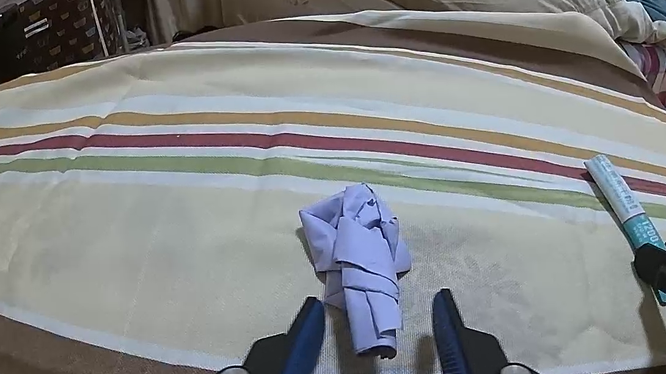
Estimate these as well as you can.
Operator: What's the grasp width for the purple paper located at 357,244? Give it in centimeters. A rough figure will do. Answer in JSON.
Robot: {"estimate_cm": 3}
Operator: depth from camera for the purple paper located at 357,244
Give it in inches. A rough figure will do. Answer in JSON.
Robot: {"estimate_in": 5}
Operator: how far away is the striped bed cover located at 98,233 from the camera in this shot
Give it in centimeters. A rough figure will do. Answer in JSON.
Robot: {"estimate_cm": 14}
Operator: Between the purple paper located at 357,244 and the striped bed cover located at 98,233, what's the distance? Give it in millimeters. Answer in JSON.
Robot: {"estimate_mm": 125}
